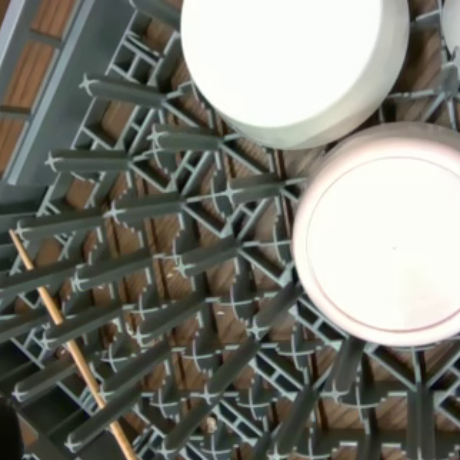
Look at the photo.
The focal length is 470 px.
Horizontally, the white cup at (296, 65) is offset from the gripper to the right.
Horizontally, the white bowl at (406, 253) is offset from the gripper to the right.
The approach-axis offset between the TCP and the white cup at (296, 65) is 163 mm.
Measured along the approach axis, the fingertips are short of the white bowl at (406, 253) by 119 mm.
